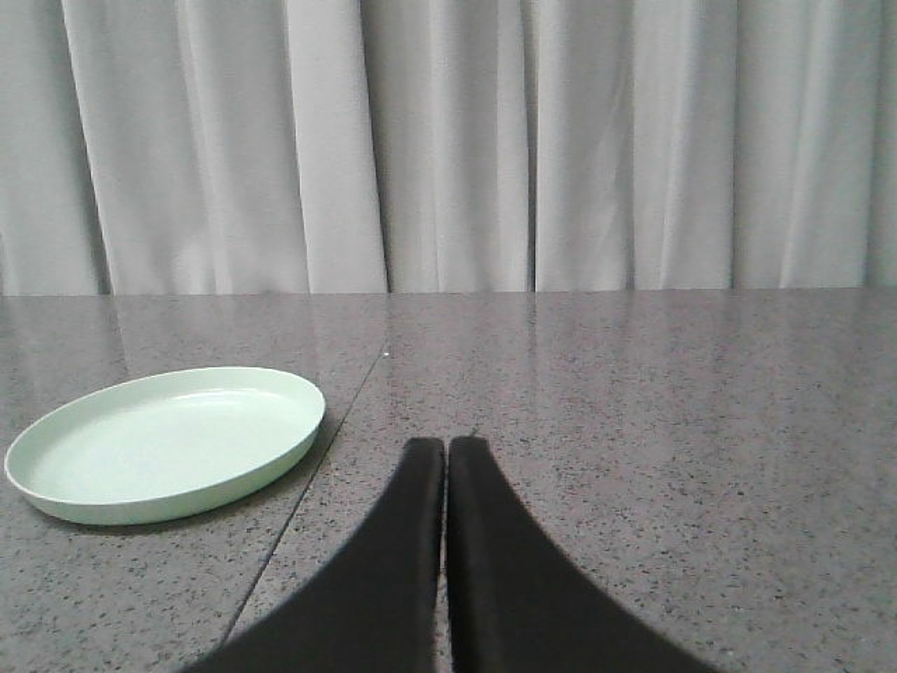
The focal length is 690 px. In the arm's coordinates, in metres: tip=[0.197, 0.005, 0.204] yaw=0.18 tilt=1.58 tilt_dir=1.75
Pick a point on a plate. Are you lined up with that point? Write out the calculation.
Plate: pixel (166, 442)
Going straight down, the gripper lands: below the picture
Gap right in the picture ≈ -0.184 m
Gap up in the picture ≈ 0.296 m
Picture right, in the arm's axes = (cos(yaw), sin(yaw)) = (cos(0.18), sin(0.18)) = (0.984, 0.179)
Picture up, in the arm's axes = (-sin(yaw), cos(yaw)) = (-0.179, 0.984)
Move = gap right · picture right + gap up · picture up = -0.184 · (0.984, 0.179) + 0.296 · (-0.179, 0.984) = (-0.234, 0.258) m
New position = tip + move = (0.197, 0.005) + (-0.234, 0.258) = (-0.037, 0.263) m
Length of the move = √((-0.234)² + 0.258²) = 0.348 m
Lined up (within 0.02 m)? 0.348 ≥ 0.02, so no
